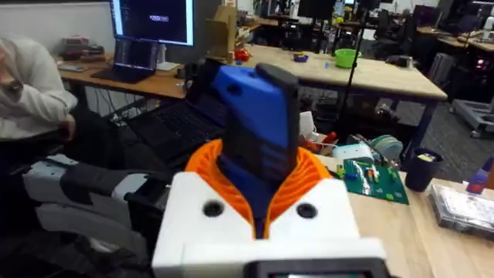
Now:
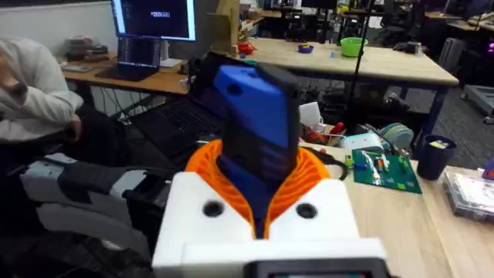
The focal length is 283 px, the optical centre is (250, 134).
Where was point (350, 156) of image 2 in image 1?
[341, 166]
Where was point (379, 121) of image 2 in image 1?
[370, 131]
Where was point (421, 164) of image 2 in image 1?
[409, 176]
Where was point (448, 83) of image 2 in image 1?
[437, 97]
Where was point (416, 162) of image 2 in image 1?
[404, 173]
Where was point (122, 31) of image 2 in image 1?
[119, 33]
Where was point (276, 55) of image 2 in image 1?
[272, 63]
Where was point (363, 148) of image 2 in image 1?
[354, 158]
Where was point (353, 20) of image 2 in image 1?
[348, 32]
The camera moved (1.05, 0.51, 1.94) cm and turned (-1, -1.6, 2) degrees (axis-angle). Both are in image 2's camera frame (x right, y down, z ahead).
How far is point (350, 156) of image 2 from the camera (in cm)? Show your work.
Same point in image 1: (341, 166)
Lens distortion: small
Corrected for the turn = (341, 166) rotated by (1, 1.6, -2) degrees = (351, 158)
Disparity in y = 158 - 156 = 2 px, too small to triangulate
Depth by eye ≈ 84.4 cm
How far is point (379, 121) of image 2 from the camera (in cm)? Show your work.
Same point in image 1: (370, 131)
Lens distortion: small
Corrected for the turn = (370, 131) rotated by (1, 1.6, -2) degrees = (379, 122)
Disparity in y = 122 - 121 = 1 px, too small to triangulate
Depth by eye ≈ 212.0 cm
